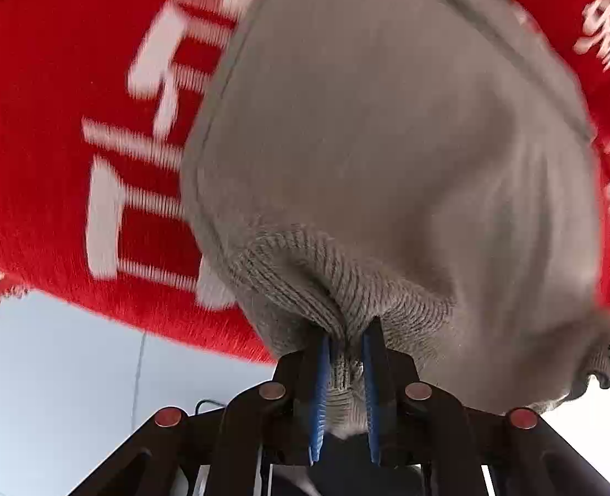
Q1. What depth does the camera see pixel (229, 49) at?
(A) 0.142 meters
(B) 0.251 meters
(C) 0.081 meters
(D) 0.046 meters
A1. A

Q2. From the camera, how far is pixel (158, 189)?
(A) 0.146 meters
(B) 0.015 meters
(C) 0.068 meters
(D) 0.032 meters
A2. A

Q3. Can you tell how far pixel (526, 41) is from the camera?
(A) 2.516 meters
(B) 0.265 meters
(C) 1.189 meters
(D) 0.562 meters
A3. B

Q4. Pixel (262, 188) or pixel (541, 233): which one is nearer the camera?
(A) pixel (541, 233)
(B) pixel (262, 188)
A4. B

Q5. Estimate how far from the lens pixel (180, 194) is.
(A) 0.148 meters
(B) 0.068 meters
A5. A

